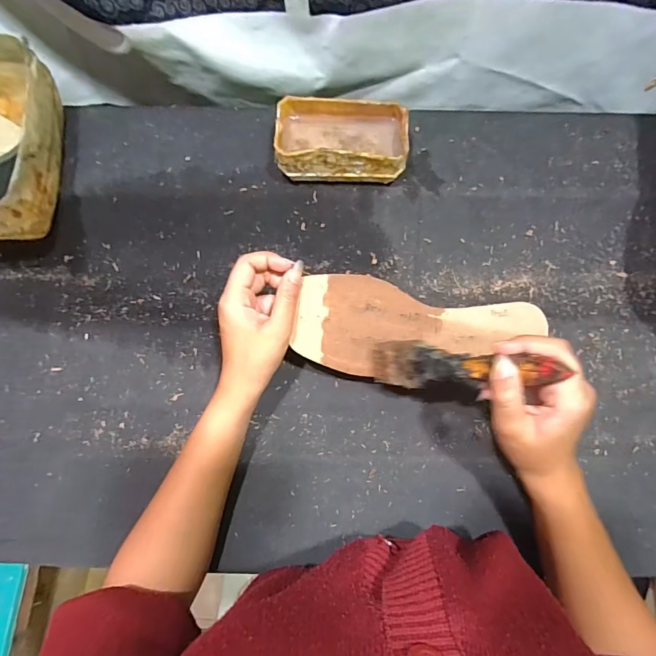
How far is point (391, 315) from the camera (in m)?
0.370
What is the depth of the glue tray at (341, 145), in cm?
40.9
